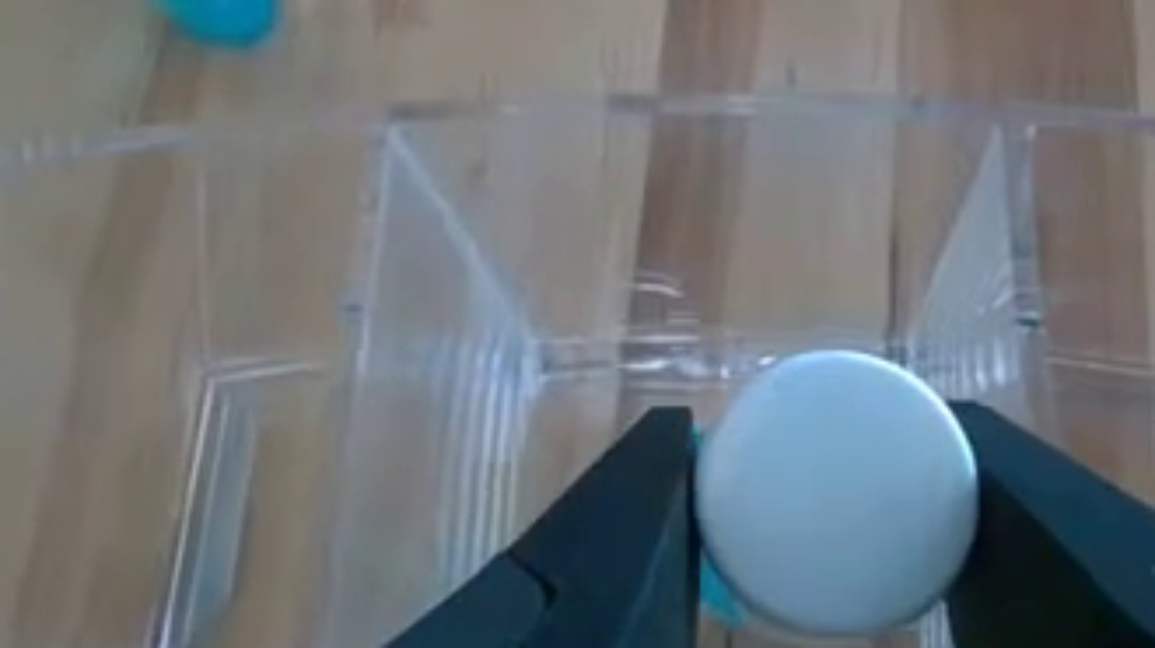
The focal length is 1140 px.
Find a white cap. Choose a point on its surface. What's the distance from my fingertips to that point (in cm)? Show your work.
Where the fingertips would meet: pixel (833, 443), depth ~ 10.9 cm
White cap: pixel (834, 485), depth ~ 8.4 cm
Forward = object depth - fingertip depth = 8.4 - 10.9 = -2.5 cm
Right of the fingertips ~ -0.2 cm
Down from the fingertips ~ -0.1 cm
Total distance = sqrt(forward**2 + right**2 + down**2) = sqrt((-2.5)**2 + (-0.2)**2 + (-0.1)**2) = 2.5 cm
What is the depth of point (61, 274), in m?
0.19
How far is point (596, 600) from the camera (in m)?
0.07
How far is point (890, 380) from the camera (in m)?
0.09
